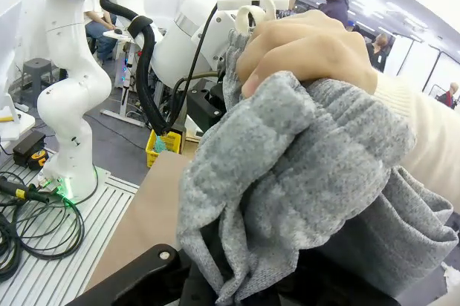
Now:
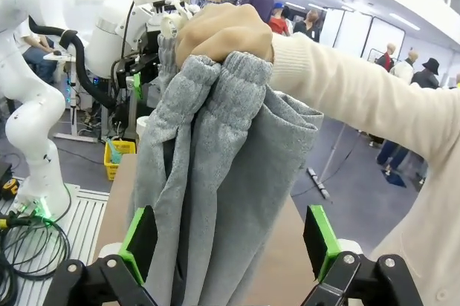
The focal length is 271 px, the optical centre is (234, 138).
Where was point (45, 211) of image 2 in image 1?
[67, 191]
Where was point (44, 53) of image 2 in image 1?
[105, 30]
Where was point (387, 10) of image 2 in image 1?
[455, 47]
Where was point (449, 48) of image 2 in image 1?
out of view
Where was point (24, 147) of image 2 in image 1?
[53, 124]
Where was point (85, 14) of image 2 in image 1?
out of view
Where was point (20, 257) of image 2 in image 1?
[30, 231]
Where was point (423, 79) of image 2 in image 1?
out of view
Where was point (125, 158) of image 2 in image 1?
[162, 155]
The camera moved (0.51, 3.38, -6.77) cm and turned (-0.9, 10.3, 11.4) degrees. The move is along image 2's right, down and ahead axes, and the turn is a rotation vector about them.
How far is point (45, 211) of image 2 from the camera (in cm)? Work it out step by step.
In image 1: (67, 191)
Lens distortion: too large to triangulate
Estimated depth ≈ 68.3 cm
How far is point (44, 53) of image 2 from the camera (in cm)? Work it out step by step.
In image 1: (105, 30)
Lens distortion: too large to triangulate
Estimated depth ≈ 205.7 cm
